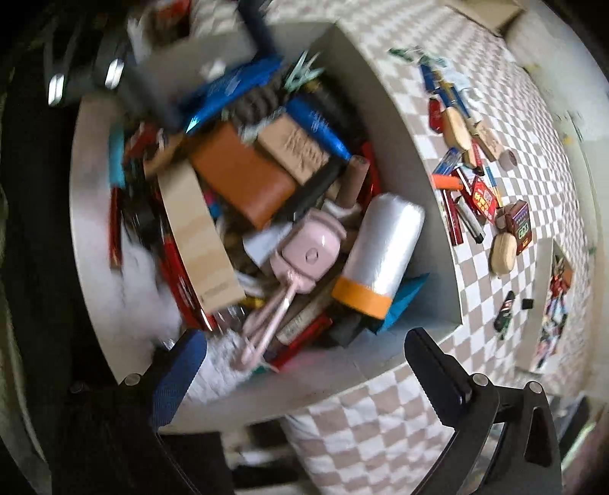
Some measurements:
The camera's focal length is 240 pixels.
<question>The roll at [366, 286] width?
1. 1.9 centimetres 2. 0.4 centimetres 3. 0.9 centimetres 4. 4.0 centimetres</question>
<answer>4</answer>
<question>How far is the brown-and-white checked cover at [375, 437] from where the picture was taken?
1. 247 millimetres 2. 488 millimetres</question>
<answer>1</answer>
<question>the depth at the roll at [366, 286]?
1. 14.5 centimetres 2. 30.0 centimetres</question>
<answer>1</answer>
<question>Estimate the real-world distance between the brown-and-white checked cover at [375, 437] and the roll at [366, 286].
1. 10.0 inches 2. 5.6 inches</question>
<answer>1</answer>
